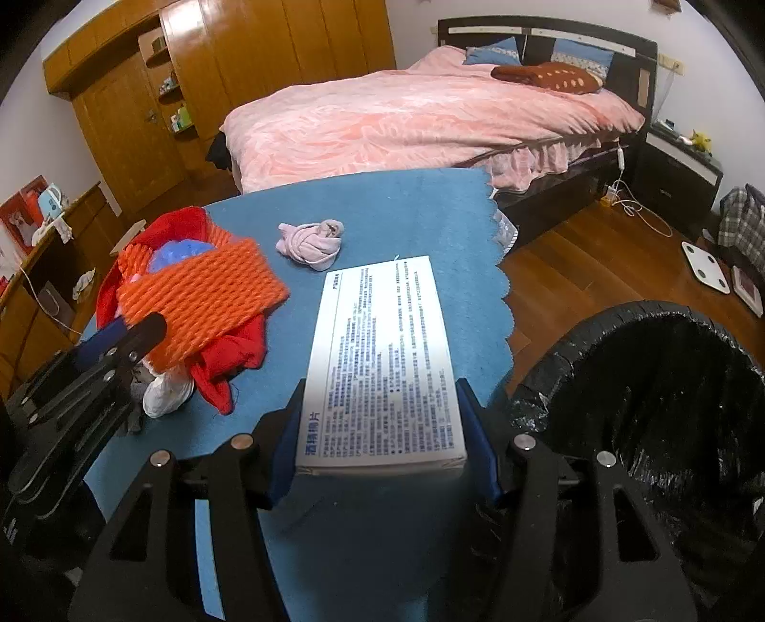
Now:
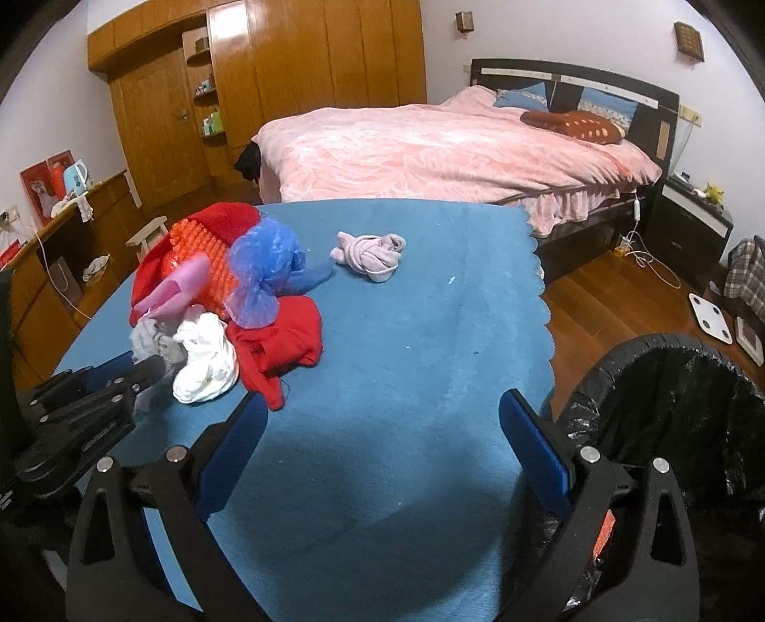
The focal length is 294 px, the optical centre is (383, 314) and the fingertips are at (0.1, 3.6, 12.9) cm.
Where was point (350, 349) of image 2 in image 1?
[293, 346]
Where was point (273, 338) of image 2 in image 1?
[213, 349]
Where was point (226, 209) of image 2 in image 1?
[171, 220]
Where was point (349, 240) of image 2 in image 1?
[289, 231]
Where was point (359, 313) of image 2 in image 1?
[303, 306]
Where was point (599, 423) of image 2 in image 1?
[551, 419]
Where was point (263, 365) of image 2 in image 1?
[207, 374]
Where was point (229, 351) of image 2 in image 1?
[181, 364]
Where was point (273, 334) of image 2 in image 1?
[212, 345]
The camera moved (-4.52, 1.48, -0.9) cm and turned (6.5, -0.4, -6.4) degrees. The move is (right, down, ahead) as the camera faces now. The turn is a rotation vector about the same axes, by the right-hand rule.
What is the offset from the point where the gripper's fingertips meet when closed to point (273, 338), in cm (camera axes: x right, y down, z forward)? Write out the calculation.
In image 1: (213, 349)
Lens distortion: too large to triangulate
Estimated depth ~ 18.2 cm
Right of the camera ~ -7.2 cm
Down from the camera ~ 1.6 cm
Offset = (right, down, depth) - fingertips = (-7.2, 1.6, 18.2) - (0.1, 3.6, 12.9) = (-7.3, -2.0, 5.3) cm
Would closing now pinch that exact spot? no
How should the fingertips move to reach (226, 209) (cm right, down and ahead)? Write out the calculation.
In image 1: (171, 220)
Lens distortion: too large to triangulate
Estimated depth ~ 24.9 cm
Right of the camera ~ -15.6 cm
Down from the camera ~ -10.4 cm
Offset = (right, down, depth) - fingertips = (-15.6, -10.4, 24.9) - (0.1, 3.6, 12.9) = (-15.7, -14.0, 12.0) cm
Would closing now pinch that exact spot? no
